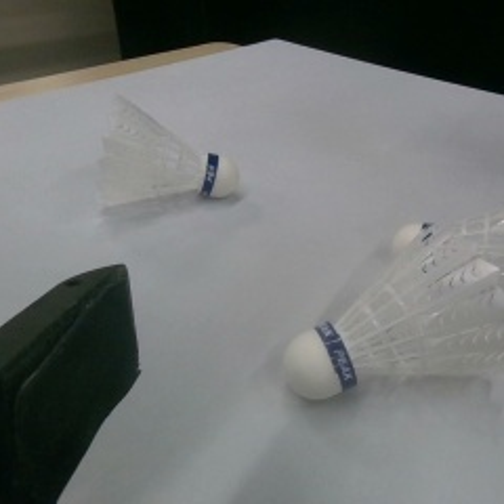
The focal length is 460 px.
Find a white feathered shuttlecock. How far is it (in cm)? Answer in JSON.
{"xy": [427, 326], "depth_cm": 16.0}
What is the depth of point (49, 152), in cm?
31.4
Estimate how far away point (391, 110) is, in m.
0.447
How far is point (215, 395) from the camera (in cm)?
17.3
